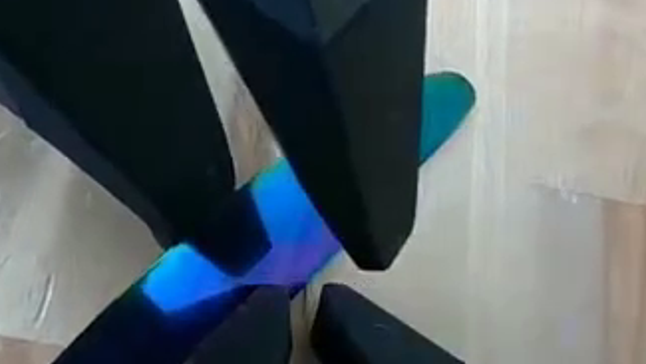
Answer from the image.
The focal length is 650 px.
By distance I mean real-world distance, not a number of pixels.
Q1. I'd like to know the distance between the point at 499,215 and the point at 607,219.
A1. It's about 21 millimeters.

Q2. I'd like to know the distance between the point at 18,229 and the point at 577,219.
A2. It's about 106 millimeters.

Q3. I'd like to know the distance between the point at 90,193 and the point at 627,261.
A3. It's about 103 millimeters.

